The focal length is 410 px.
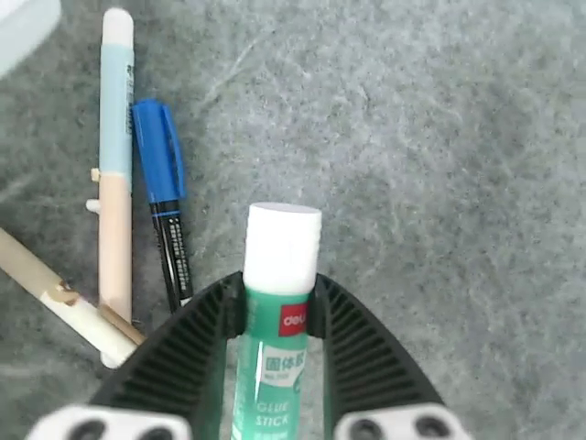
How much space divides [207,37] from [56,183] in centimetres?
8.8

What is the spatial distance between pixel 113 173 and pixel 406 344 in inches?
5.73

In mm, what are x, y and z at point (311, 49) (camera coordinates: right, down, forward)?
(5, -73, 178)

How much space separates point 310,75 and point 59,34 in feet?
0.343

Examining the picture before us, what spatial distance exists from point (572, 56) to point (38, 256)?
9.83 inches

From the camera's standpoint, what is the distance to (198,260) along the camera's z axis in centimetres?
17.9

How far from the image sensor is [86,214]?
0.570 feet

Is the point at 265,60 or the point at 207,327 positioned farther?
the point at 265,60

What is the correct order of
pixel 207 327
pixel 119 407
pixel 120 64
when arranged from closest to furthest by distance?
pixel 119 407 → pixel 207 327 → pixel 120 64

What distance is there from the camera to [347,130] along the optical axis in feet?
0.593

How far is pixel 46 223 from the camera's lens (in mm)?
173

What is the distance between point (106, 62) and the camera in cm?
16.2

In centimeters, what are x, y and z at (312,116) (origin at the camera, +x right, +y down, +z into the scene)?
(0.5, -4.5, 17.9)

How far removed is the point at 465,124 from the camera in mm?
185

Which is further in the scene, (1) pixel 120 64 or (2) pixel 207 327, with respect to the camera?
(1) pixel 120 64

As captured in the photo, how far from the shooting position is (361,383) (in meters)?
0.090

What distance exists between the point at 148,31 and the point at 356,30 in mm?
88

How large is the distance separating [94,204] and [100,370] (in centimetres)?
7.2

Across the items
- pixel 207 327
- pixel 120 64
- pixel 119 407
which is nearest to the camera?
pixel 119 407

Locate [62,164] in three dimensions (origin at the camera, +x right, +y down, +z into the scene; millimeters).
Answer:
(-99, -23, 172)

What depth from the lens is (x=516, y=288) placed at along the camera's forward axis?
191 mm

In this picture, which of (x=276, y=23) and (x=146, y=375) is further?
(x=276, y=23)

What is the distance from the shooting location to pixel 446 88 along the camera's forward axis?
0.183 metres
